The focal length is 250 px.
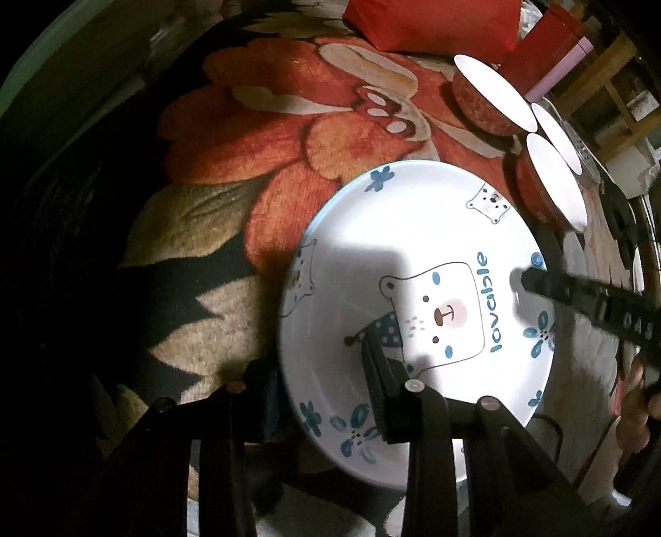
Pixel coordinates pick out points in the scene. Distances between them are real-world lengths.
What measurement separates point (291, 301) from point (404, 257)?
0.07 meters

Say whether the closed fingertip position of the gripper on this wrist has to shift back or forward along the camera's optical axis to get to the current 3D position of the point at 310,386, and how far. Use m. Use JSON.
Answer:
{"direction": "back", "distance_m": 0.025}

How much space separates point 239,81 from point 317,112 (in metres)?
0.08

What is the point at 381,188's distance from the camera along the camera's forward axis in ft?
0.42

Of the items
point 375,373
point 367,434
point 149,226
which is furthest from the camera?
point 149,226

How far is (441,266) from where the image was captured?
0.490ft

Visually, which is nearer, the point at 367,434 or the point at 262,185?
the point at 367,434

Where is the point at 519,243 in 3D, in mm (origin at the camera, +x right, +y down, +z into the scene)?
(134, -23, 142)

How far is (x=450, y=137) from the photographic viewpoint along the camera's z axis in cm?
19.2

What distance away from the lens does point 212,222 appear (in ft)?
0.45

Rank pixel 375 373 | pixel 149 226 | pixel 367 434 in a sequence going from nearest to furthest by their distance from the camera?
pixel 375 373 < pixel 367 434 < pixel 149 226

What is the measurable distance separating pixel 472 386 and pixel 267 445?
0.13 metres

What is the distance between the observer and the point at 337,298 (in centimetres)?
12.9

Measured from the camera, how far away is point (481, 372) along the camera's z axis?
0.14 metres

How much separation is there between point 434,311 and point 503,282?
2.49 inches

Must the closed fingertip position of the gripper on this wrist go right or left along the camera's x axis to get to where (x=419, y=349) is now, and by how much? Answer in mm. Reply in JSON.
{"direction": "right", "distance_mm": 53}

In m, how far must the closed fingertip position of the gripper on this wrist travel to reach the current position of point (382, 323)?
0.03

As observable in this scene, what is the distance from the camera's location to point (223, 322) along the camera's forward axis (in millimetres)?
127

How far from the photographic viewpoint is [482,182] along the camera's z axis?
134mm

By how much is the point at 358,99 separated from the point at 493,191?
13.6cm

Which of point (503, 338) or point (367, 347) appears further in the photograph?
point (503, 338)

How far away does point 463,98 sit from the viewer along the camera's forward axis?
0.577 feet

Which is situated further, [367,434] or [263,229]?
[263,229]

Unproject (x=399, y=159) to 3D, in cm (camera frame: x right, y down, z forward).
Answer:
(5.3, -8.7, 17.2)

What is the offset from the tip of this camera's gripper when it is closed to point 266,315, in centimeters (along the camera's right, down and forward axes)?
(-3.3, -1.3, 0.2)

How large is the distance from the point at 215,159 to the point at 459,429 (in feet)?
0.63

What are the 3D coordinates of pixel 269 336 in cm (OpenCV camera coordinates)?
(-3.2, 3.3, 13.1)
